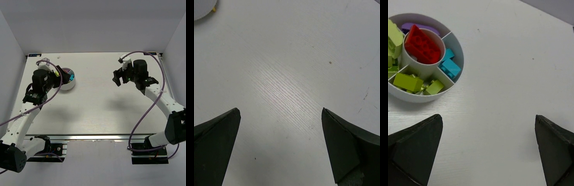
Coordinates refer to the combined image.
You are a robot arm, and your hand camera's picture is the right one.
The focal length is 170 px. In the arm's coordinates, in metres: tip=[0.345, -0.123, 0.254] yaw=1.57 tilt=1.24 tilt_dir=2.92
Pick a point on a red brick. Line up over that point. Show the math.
Red brick: pixel (421, 44)
Where the gripper would land: (429, 136)
Offset right in the picture ≈ -0.053 m
Offset up in the picture ≈ 0.126 m
Picture right, in the arm's axes = (cos(yaw), sin(yaw)) = (cos(1.57), sin(1.57)) = (0.001, 1.000)
Picture up, in the arm's axes = (-sin(yaw), cos(yaw)) = (-1.000, 0.001)
Move = offset right · picture right + offset up · picture up = -0.053 · (0.001, 1.000) + 0.126 · (-1.000, 0.001) = (-0.126, -0.053) m
New position = tip + move = (0.345, -0.123) + (-0.126, -0.053) = (0.219, -0.176) m
Distance to move = √((-0.126)² + (-0.053)²) = 0.137 m
Already lined up (within 0.02 m)? 0.137 ≥ 0.02, so no
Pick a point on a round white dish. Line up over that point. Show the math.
Round white dish: pixel (403, 94)
Where the gripper would land: (429, 136)
Offset right in the picture ≈ -0.062 m
Offset up in the picture ≈ 0.057 m
Picture right, in the arm's axes = (cos(yaw), sin(yaw)) = (cos(1.57), sin(1.57)) = (0.001, 1.000)
Picture up, in the arm's axes = (-sin(yaw), cos(yaw)) = (-1.000, 0.001)
Move = offset right · picture right + offset up · picture up = -0.062 · (0.001, 1.000) + 0.057 · (-1.000, 0.001) = (-0.057, -0.062) m
New position = tip + move = (0.345, -0.123) + (-0.057, -0.062) = (0.288, -0.185) m
Distance to move = √((-0.057)² + (-0.062)²) = 0.084 m
Already lined up (within 0.02 m)? 0.084 ≥ 0.02, so no
